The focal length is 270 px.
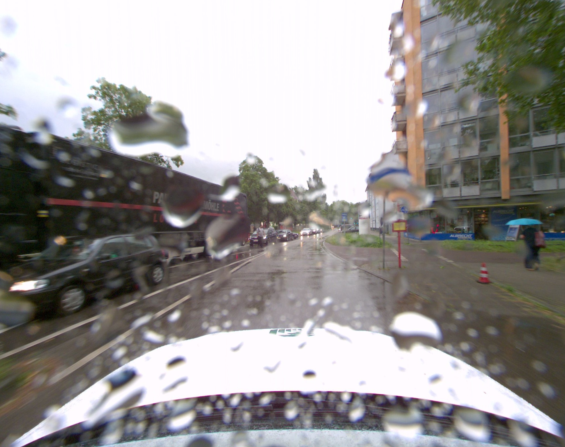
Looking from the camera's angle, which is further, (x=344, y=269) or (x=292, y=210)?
(x=292, y=210)

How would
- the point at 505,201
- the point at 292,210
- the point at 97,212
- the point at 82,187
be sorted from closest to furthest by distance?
the point at 82,187
the point at 97,212
the point at 505,201
the point at 292,210

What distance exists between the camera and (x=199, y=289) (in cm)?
662

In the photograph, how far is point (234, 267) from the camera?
10.2 metres

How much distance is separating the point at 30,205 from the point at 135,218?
3003 millimetres

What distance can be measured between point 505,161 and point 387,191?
1431cm

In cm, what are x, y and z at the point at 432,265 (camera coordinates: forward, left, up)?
(1018, -564, -157)

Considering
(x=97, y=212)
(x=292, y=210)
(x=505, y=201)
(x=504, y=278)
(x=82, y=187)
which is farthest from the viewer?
(x=292, y=210)

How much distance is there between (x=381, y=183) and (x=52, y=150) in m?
9.69

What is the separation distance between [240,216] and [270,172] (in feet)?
149

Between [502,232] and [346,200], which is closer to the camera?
[346,200]

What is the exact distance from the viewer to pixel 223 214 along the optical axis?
53.9 ft

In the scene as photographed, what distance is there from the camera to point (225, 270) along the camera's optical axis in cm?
932

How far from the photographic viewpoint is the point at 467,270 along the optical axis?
9.01 metres

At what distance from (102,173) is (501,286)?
11542 mm

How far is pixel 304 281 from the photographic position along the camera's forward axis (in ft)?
24.8

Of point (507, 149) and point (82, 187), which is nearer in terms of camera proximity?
point (82, 187)

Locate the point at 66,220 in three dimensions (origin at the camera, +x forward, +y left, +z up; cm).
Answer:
(748, 584, 6)

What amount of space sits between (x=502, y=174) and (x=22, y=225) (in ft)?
79.4

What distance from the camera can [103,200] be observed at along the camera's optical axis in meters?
8.87

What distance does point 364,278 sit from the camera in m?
9.58

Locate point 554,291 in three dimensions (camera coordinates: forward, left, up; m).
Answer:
(5.80, -5.91, -1.46)

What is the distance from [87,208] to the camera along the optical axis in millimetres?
7819
